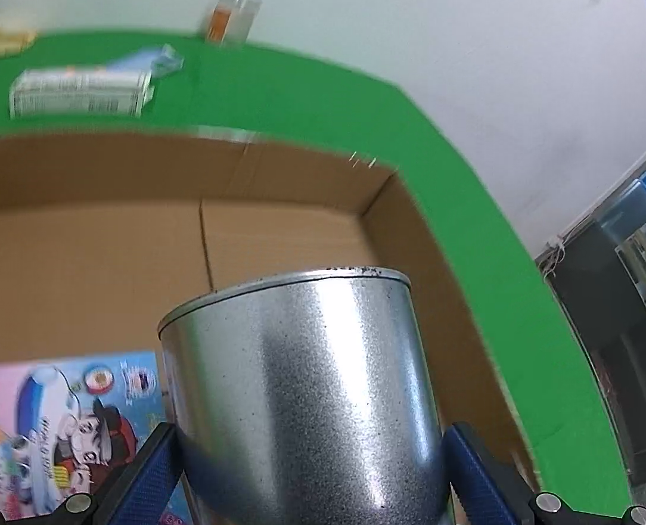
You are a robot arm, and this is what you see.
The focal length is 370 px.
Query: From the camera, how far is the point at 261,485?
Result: 7.7 centimeters
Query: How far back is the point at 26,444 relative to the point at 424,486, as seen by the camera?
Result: 4.5 centimeters
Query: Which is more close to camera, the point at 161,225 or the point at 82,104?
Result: The point at 161,225
